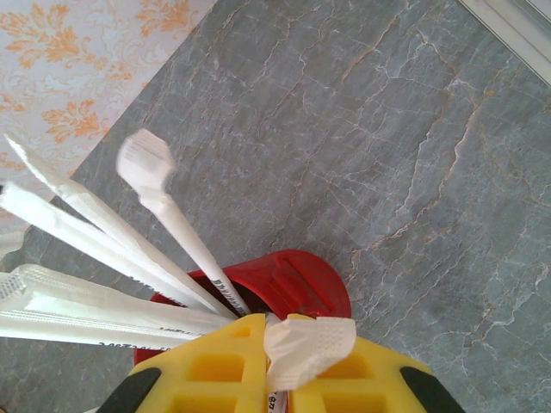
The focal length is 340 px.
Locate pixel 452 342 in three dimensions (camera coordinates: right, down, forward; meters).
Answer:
(0.115, 0.091, 0.220)

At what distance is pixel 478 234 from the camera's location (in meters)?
0.216

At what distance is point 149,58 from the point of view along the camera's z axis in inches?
12.42

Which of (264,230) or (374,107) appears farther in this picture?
(264,230)

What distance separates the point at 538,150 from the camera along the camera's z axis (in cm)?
20.4

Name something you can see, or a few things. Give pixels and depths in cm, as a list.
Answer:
- paper-wrapped straw (306,343): 6.8 cm
- red cup (293,275): 18.7 cm

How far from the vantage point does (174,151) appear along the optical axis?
1.049ft

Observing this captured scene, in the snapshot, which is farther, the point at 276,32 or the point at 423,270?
the point at 276,32

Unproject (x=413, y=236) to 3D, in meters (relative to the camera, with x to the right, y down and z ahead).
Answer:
(0.093, 0.022, 0.232)

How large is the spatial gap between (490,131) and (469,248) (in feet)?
0.251

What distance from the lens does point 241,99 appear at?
0.291m

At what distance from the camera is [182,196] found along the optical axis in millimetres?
315

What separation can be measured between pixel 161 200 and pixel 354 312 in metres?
0.191

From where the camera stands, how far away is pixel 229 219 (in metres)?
0.293

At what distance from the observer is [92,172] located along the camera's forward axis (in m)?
0.367

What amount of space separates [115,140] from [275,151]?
188mm

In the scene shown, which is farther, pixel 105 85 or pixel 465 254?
pixel 105 85

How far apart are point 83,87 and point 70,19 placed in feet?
0.215
